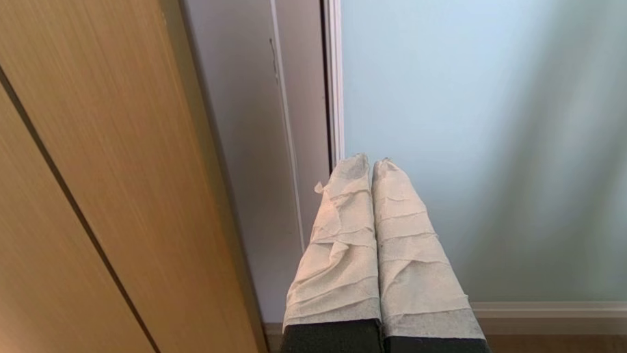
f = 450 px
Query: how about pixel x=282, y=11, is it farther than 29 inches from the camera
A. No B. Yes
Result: A.
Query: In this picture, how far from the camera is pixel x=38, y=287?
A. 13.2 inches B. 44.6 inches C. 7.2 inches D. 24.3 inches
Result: D.
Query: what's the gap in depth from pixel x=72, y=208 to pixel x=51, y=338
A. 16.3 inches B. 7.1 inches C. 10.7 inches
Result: B.
